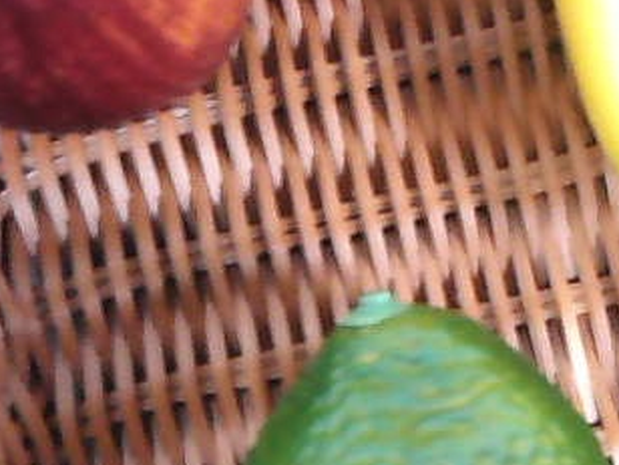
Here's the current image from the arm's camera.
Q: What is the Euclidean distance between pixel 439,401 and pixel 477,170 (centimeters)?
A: The distance is about 6.1 cm.
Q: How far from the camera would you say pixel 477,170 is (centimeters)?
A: The depth is 15.8 cm.
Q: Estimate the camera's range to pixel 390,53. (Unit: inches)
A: Around 6.3 in.
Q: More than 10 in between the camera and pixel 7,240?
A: No
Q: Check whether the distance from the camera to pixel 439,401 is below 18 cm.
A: Yes
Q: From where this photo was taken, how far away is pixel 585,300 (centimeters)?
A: Roughly 15.2 cm from the viewpoint.
